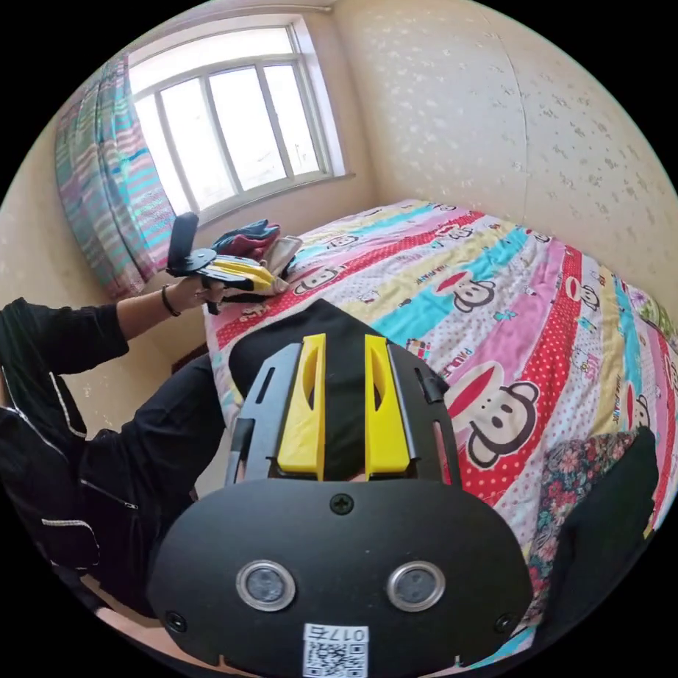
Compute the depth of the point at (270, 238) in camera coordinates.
Its depth is about 74.0 centimeters.
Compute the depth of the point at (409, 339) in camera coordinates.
Its depth is about 48.7 centimeters.
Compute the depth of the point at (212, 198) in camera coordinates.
Its depth is about 125.7 centimeters.
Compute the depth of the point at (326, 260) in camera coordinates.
Its depth is about 87.2 centimeters.
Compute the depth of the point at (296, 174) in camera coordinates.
Its depth is about 154.3 centimeters.
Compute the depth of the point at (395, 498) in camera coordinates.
Its depth is about 4.3 centimeters.
